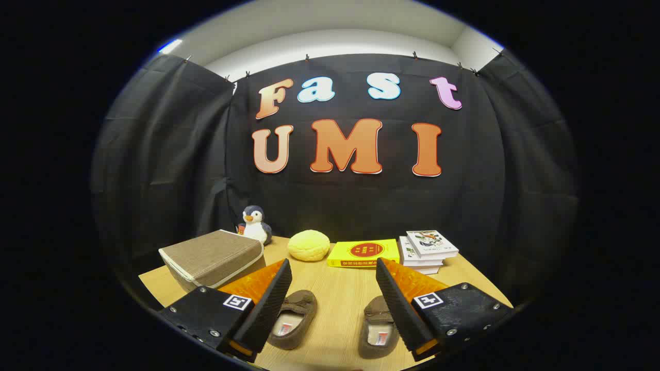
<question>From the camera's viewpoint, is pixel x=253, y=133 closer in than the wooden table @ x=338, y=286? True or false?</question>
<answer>False</answer>
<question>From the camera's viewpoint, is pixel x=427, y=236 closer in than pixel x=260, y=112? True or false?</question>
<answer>True</answer>
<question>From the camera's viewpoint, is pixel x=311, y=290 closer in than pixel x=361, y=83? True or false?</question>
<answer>True</answer>
